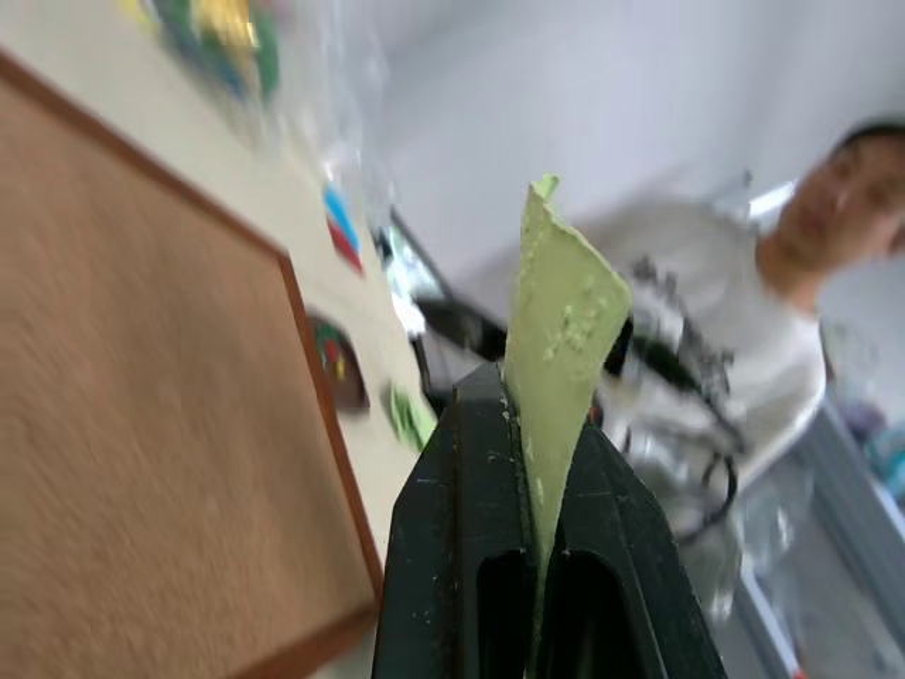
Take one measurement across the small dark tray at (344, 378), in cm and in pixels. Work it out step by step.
True size ≈ 8.8 cm
Edge pixels: (326, 319), (355, 414)
Size in pixels = √((355 − 326)² + (414 − 319)²) = 99 px
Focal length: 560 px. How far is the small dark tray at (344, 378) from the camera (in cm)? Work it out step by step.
Distance = focal length × true size ÷ size in pixels = 560 × 8.8 ÷ 99 = 49.8 cm
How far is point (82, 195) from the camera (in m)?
0.25
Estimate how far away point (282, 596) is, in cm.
27.8
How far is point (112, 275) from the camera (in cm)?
25.2
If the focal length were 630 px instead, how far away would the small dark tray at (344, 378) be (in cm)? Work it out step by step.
Distance = focal length × true size ÷ size in pixels = 630 × 8.8 ÷ 99 = 56.0 cm
